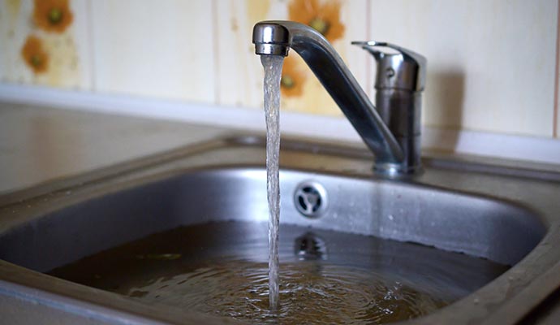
Question: does the faucet neck exceed 170 cm in distance from the camera
Answer: No.

Question: What's the distance between the faucet lever handle at 397,66 and the drain strainer at 310,199?
Answer: Measured point to point, the faucet lever handle at 397,66 and the drain strainer at 310,199 are 15.8 cm apart.

Question: What is the true 3D distance from the faucet neck at 334,86 to the faucet at 351,97?
Answer: From the faucet neck at 334,86 to the faucet at 351,97 it is 1.8 cm.

Question: From where this photo was taken, how far away is the faucet at 351,97?
Answer: The distance between the camera and the faucet at 351,97 comes out to 103.3 cm.

Question: the depth at the faucet lever handle?
Answer: Looking through the camera, the faucet lever handle is about 107.8 cm away.

